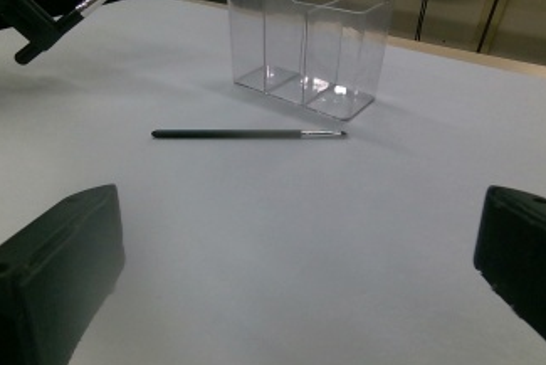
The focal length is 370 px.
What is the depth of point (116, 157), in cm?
26.1
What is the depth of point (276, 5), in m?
0.28
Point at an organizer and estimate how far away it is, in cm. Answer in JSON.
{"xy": [311, 17], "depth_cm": 26.5}
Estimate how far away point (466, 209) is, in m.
0.21
